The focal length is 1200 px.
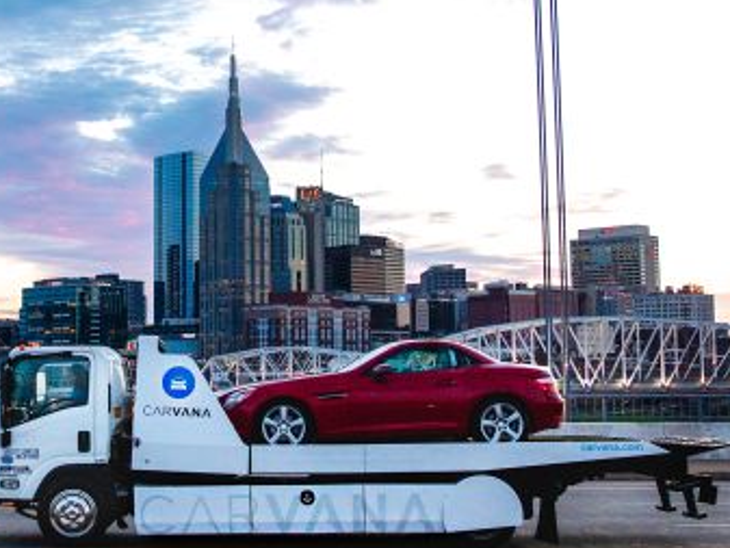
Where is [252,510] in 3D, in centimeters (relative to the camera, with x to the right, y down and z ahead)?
(-129, 269, 1362)

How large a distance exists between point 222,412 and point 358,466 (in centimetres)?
169

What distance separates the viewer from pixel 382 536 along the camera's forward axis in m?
15.5

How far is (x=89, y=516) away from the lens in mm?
14054

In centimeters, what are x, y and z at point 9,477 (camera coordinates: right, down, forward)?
(-419, 241, 1391)

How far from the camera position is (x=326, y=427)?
14.2 metres

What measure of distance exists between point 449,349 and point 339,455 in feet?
6.42

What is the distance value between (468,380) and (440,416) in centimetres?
56

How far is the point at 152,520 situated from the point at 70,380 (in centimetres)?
191

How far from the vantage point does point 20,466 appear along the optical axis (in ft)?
45.6

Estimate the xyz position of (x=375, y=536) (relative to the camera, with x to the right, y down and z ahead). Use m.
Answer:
(0.12, 3.39, 15.60)

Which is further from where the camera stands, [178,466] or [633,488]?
[633,488]

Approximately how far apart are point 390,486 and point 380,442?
54cm

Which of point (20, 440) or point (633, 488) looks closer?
point (20, 440)

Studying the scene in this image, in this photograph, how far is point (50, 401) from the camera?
545 inches

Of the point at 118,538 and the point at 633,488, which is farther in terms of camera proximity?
the point at 633,488

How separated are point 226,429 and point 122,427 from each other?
1.38 meters

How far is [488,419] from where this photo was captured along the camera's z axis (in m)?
14.5

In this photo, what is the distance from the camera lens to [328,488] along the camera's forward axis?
1371 centimetres

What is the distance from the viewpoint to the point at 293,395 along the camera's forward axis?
14.2 meters

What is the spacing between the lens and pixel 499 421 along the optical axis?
14481 mm
